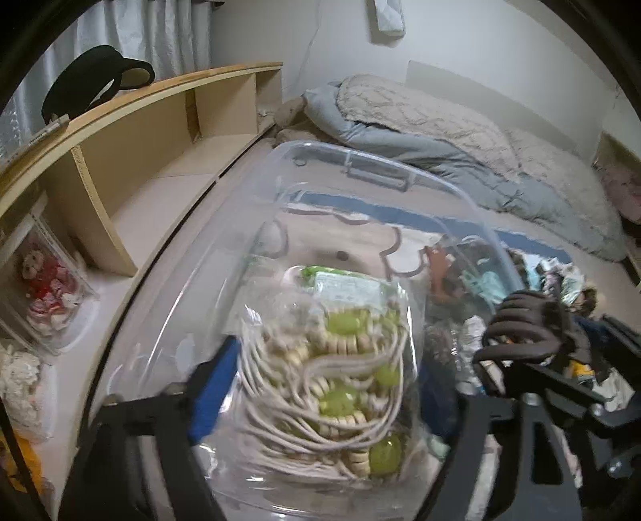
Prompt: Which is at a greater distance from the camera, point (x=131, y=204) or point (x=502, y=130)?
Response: point (x=502, y=130)

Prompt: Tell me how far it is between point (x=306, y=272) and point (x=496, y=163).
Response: 77.0 centimetres

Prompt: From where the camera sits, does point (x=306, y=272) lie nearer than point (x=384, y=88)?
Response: yes

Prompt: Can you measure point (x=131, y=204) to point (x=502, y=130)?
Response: 157.1 centimetres

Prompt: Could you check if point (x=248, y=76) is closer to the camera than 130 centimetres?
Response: yes

